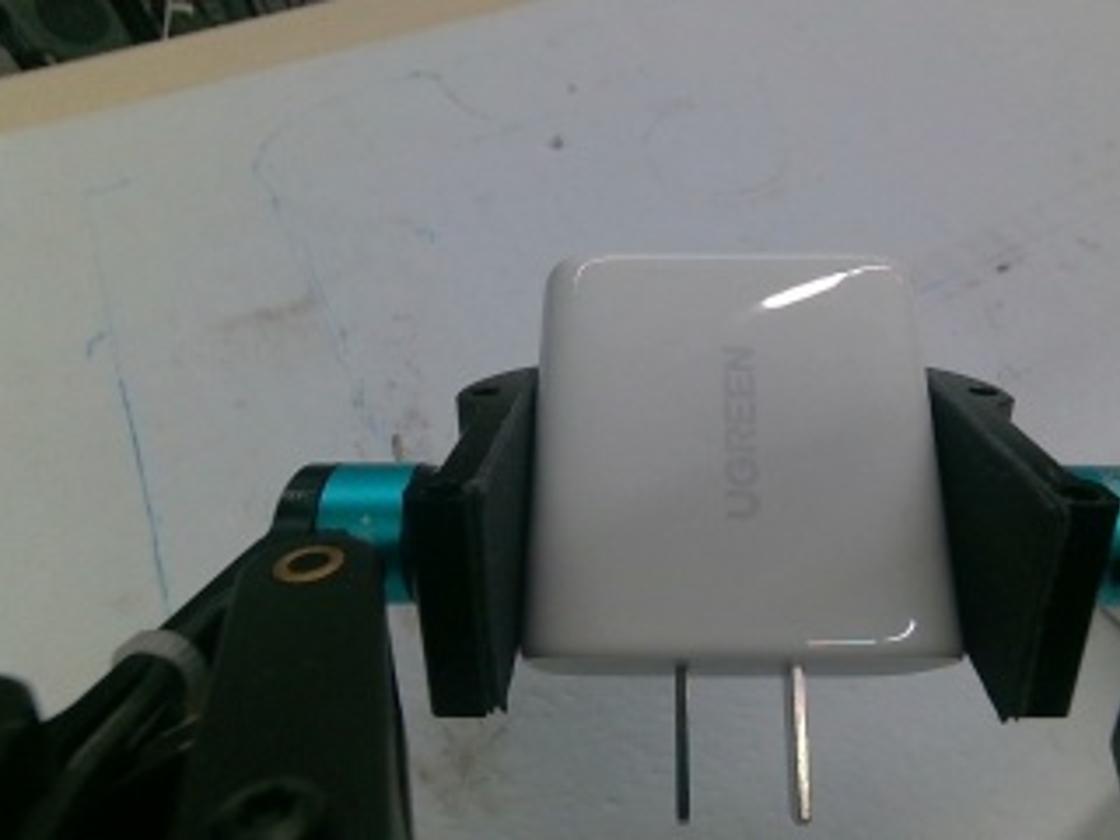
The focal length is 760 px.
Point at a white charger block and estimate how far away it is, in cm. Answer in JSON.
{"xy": [736, 540], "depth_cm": 9.0}
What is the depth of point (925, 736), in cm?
15.2
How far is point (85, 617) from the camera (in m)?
0.163
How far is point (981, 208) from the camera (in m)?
0.244
